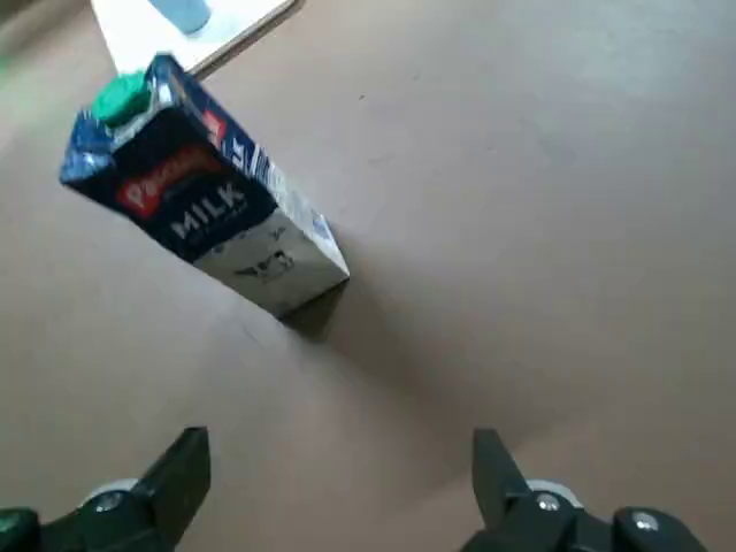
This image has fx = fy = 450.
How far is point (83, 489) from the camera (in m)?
0.36
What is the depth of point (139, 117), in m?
0.20
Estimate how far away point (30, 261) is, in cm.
51.4
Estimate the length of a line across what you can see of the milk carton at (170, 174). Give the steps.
Actual size ≈ 19.4 cm
Edges: (96, 97), (298, 307)
Size in pixels = sqrt((298 - 96)^2 + (307 - 97)^2) = 291 px
